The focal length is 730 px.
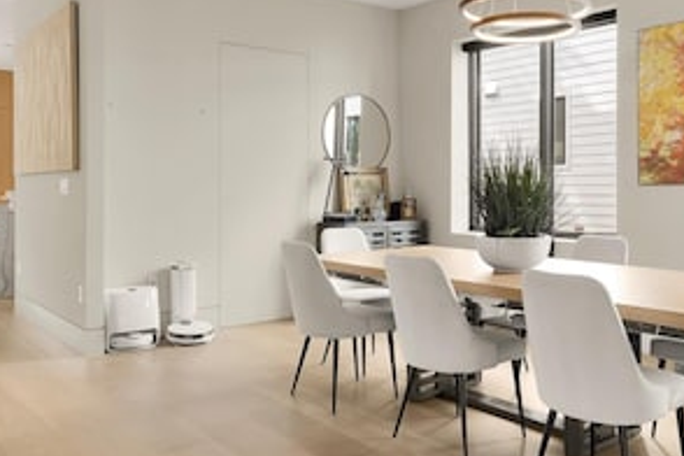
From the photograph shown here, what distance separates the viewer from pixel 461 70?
6.26 metres

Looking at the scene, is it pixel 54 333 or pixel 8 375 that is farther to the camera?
pixel 54 333

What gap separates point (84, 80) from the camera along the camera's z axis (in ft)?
16.4

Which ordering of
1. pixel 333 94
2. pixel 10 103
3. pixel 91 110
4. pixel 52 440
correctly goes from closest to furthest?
pixel 52 440 < pixel 91 110 < pixel 333 94 < pixel 10 103

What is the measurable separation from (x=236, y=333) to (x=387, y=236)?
152 centimetres

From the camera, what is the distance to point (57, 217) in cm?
560

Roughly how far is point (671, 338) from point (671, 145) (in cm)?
181

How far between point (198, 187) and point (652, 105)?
3.32 metres

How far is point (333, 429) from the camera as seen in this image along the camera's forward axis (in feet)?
11.1

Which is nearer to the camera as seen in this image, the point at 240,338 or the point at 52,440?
the point at 52,440

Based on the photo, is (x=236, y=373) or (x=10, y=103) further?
(x=10, y=103)

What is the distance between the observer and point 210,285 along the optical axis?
18.8ft

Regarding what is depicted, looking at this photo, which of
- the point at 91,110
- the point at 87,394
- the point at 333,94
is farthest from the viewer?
the point at 333,94

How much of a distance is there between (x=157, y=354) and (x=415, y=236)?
8.29ft

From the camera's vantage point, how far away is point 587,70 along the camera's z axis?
5.25m

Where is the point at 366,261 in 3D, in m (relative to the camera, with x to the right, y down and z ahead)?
(0.14, 0.17, 3.69)

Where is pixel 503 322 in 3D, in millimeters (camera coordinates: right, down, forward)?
(843, 483, 3697)

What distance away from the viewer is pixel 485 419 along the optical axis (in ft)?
11.3

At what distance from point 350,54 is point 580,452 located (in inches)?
174

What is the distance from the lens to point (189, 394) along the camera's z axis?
4013mm

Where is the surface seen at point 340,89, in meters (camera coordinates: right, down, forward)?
(0.01, -1.22, 6.40)

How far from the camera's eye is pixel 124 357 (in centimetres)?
492

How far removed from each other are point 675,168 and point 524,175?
1.78m
